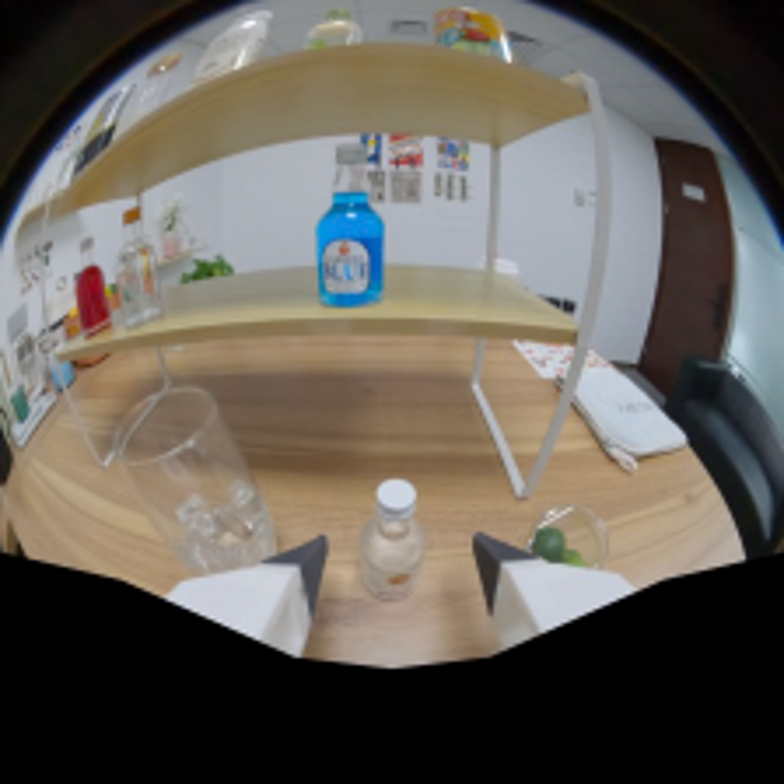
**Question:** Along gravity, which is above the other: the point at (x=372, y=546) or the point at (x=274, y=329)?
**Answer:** The point at (x=274, y=329)

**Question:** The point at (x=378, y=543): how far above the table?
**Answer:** About 2.7 inches

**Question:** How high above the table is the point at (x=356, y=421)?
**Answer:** About 0.0 inches

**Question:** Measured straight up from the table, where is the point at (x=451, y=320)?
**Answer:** About 6.2 inches

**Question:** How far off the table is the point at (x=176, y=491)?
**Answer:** About 4.7 inches

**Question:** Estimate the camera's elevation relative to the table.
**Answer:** About 8.2 inches

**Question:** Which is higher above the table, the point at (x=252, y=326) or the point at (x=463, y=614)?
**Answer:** The point at (x=252, y=326)

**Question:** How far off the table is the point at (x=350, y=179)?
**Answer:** About 9.3 inches

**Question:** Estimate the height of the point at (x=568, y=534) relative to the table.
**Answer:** About 1.8 inches

